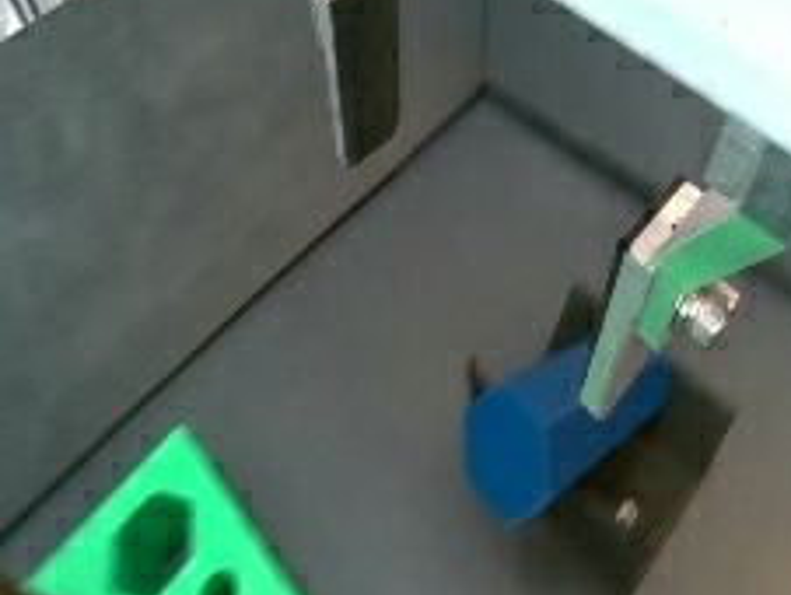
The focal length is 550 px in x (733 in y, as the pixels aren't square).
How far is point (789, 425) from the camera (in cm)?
35.5
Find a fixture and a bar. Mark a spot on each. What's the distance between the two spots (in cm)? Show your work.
Fixture: pixel (666, 498), depth ≈ 33.6 cm
Bar: pixel (561, 421), depth ≈ 24.0 cm
Offset in the image plane ≈ 9.8 cm
Depth offset = 33.6 - 24.0 = 9.6 cm
Distance = √(offset in the image plane² + depth offset²) = √(9.8² + 9.6²) = 13.7 cm
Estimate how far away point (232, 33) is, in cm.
44.4
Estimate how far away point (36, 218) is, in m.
0.392
